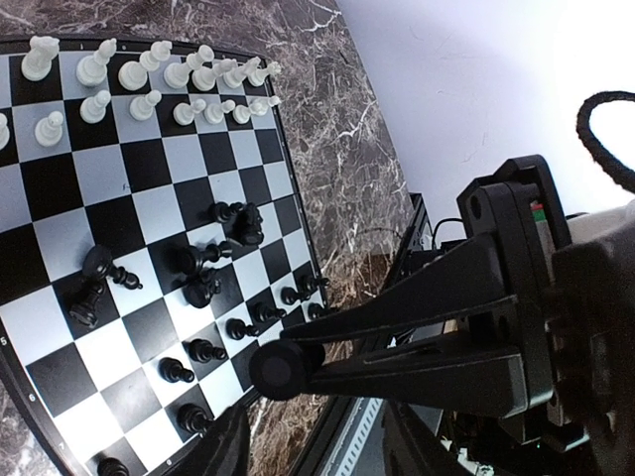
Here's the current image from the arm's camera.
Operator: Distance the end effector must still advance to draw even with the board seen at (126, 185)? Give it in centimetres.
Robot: Around 11 centimetres to go.
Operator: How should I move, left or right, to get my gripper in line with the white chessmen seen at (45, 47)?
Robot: I'd say left.
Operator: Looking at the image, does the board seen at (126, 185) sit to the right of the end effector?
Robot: Nope.
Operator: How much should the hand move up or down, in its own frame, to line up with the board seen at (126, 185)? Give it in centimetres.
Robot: It's 4 centimetres up in the gripper's frame.
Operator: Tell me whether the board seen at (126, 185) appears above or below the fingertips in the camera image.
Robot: The board seen at (126, 185) appears above the fingertips in the camera image.
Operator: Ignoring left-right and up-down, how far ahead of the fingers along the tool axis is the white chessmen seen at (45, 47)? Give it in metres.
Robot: Close to 0.08 metres.
